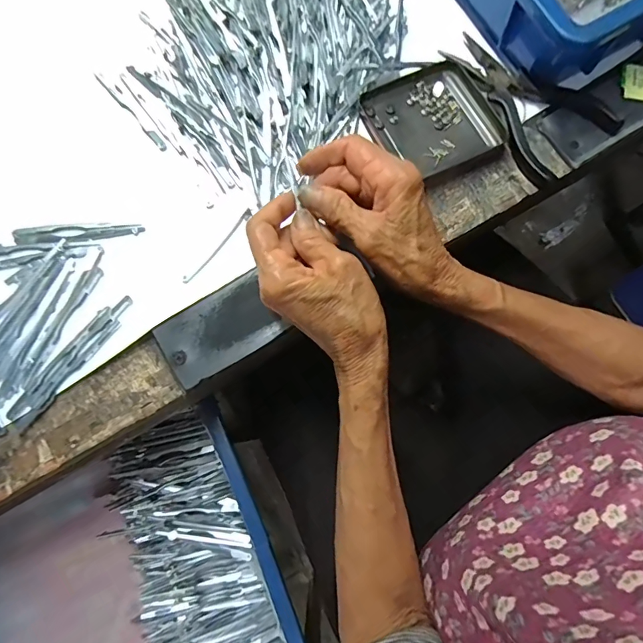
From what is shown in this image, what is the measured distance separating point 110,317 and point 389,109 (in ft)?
0.942

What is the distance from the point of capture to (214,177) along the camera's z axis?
1.178ft

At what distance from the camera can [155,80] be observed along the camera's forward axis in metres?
0.380

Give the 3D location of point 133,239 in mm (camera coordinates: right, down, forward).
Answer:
(-152, -66, 348)

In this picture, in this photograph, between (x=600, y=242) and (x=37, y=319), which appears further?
(x=600, y=242)

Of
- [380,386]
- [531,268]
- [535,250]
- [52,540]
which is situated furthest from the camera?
[535,250]

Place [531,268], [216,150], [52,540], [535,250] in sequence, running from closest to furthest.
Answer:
1. [216,150]
2. [52,540]
3. [531,268]
4. [535,250]

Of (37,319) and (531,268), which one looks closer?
(37,319)

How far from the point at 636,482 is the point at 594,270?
100.5cm

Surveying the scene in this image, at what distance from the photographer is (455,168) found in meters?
0.363

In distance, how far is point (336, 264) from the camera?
0.249 metres

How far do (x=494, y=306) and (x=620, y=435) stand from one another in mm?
114

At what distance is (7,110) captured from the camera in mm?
390

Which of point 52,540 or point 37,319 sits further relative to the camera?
point 52,540

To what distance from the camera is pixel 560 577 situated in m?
0.227

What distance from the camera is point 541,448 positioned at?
304mm

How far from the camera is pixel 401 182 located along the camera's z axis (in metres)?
0.254

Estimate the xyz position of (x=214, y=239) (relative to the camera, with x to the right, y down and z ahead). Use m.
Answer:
(-0.085, -0.066, 0.347)

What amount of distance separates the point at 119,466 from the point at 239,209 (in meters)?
0.283

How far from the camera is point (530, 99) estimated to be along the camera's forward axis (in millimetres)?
372

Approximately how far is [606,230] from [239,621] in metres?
1.151

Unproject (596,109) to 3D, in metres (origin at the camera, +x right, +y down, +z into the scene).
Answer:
(0.227, -0.175, 0.358)

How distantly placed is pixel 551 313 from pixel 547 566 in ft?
0.498
